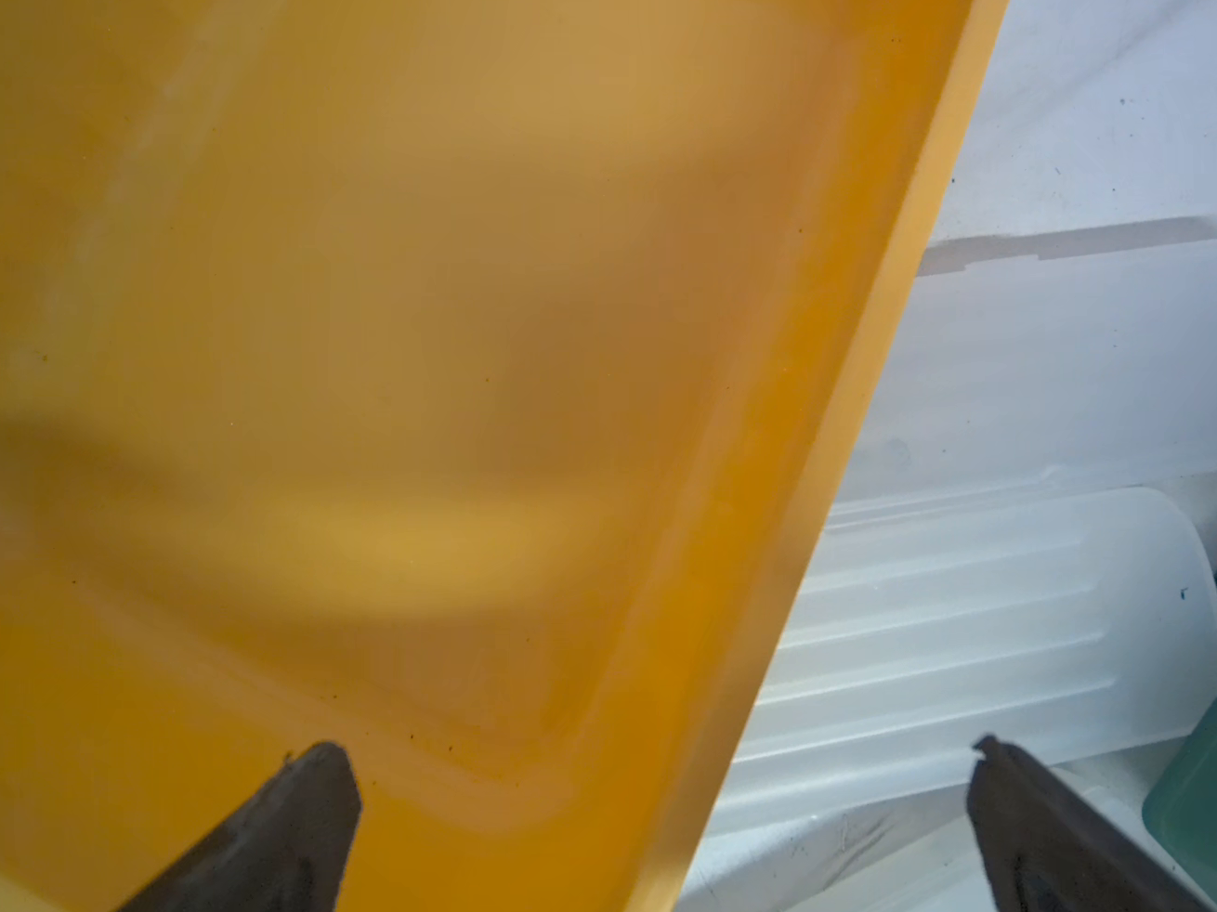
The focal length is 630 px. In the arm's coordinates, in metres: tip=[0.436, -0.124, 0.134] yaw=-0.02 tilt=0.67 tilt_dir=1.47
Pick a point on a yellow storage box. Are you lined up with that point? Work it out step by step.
Yellow storage box: pixel (376, 311)
Going straight down, the gripper lands at: (666, 734)
Offset right in the picture ≈ -0.093 m
Offset up in the picture ≈ 0.106 m
Picture right, in the arm's axes = (cos(yaw), sin(yaw)) = (cos(-0.02), sin(-0.02)) = (1.000, -0.020)
Picture up, in the arm's axes = (-sin(yaw), cos(yaw)) = (0.020, 1.000)
Move = offset right × picture right + offset up × picture up = -0.093 × (1.000, -0.020) + 0.106 × (0.020, 1.000) = (-0.091, 0.108) m
Target = tip + move = (0.436, -0.124) + (-0.091, 0.108) = (0.345, -0.016) m
Length of the move = √((-0.091)² + 0.108²) = 0.141 m
Lined up (within 0.02 m)? 0.141 ≥ 0.02, so no
